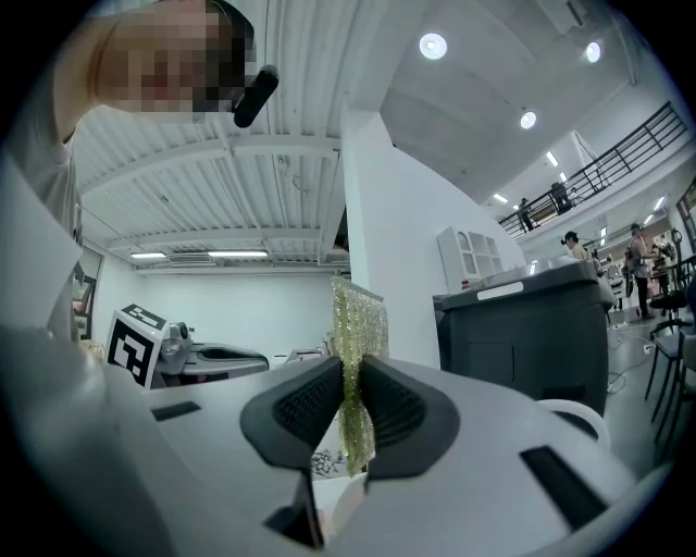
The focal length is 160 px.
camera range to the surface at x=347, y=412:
10 cm
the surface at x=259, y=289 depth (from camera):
388 cm
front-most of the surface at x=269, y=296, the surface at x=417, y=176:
the surface at x=417, y=176
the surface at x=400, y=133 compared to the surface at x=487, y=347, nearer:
the surface at x=487, y=347
